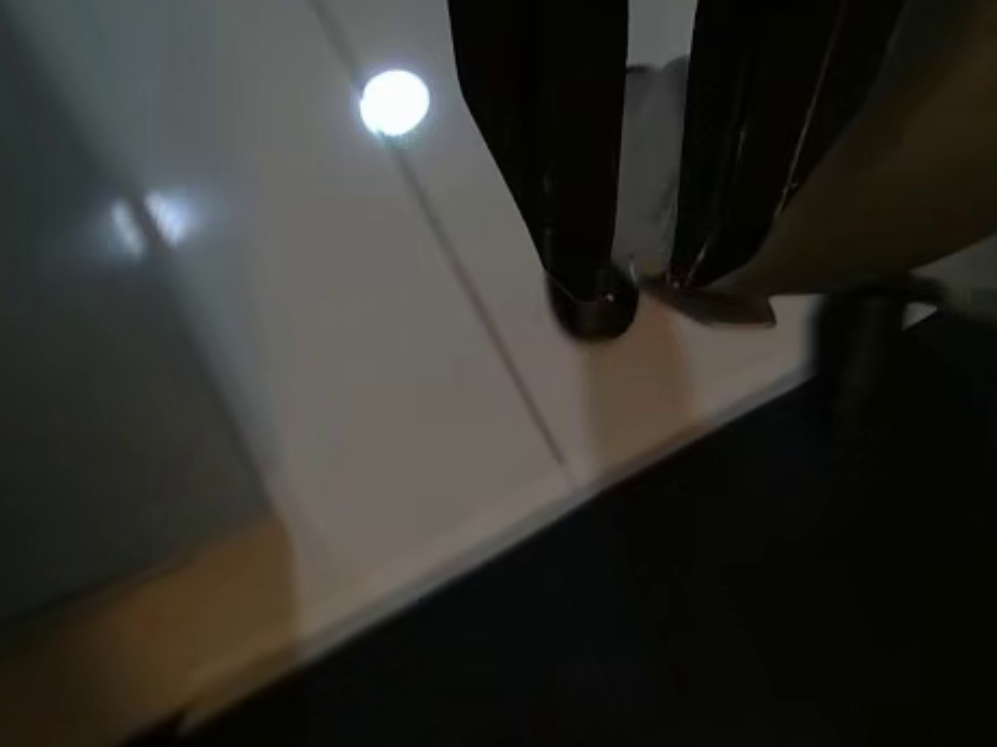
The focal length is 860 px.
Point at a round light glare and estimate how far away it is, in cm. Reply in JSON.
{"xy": [391, 104], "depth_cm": 67.3}
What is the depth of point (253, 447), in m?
0.644
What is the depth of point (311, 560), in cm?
64.3
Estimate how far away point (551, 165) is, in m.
0.082
